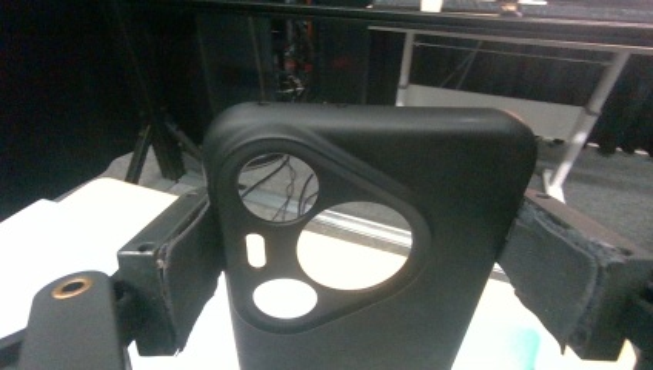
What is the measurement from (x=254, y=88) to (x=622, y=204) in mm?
1692

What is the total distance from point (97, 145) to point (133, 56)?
0.38 m

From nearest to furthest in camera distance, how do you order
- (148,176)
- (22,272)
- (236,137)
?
1. (236,137)
2. (22,272)
3. (148,176)

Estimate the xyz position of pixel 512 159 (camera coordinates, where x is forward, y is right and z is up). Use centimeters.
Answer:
(7.5, 4.2, 0.6)

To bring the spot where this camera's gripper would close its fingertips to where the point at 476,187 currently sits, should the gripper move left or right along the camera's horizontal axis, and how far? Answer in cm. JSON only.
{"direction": "right", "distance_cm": 2.6}

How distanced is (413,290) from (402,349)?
0.070 ft

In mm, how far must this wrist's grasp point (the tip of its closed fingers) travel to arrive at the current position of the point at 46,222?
547

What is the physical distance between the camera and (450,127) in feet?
0.24

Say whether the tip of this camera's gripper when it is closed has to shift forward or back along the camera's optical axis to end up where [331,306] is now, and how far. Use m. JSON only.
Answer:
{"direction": "back", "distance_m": 0.022}

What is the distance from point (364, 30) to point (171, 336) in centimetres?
151.3

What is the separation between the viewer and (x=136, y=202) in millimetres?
528

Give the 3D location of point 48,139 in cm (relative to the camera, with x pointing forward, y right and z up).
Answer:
(112.7, -94.1, 15.1)

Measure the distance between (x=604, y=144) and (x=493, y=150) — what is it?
223.1cm

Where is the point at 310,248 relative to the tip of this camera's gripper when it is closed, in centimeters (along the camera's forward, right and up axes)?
(34.9, -3.0, -8.3)

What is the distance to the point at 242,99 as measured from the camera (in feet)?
4.82

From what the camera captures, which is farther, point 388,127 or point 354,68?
point 354,68

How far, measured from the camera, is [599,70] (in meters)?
1.27

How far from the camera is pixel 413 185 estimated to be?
77 mm

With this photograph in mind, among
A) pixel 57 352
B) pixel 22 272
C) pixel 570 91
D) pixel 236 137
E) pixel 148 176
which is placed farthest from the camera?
pixel 148 176

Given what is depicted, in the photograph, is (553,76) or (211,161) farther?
(553,76)

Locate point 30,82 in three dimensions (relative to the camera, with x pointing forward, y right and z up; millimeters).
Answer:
(1030, -916, 315)

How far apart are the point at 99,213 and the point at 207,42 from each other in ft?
3.31

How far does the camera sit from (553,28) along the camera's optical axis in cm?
75.4

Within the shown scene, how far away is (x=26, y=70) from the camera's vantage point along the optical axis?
1016mm

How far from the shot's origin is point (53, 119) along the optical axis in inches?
44.29

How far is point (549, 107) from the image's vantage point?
1367mm

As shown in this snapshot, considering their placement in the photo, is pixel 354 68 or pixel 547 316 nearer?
pixel 547 316
